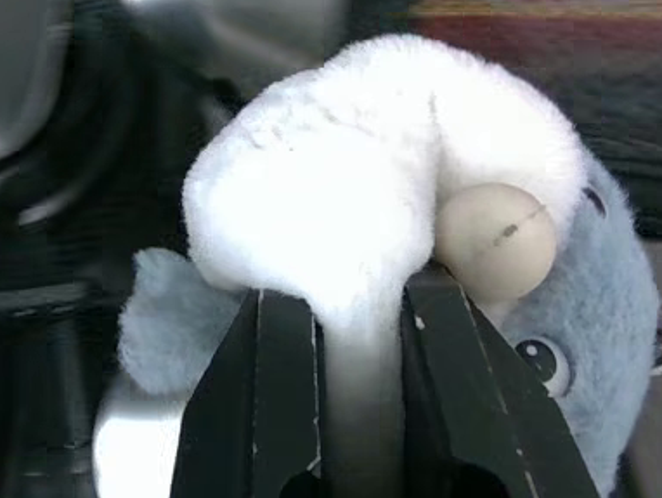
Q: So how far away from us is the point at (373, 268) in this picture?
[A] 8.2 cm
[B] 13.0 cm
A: A
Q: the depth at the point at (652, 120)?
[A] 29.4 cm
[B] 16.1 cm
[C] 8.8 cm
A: B
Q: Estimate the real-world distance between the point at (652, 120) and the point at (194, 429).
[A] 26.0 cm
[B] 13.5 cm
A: B
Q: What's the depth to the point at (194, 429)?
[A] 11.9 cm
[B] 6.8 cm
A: B
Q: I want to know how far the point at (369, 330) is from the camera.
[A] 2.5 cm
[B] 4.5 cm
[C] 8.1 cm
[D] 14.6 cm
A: C
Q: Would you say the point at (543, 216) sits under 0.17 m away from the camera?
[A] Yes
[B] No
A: A
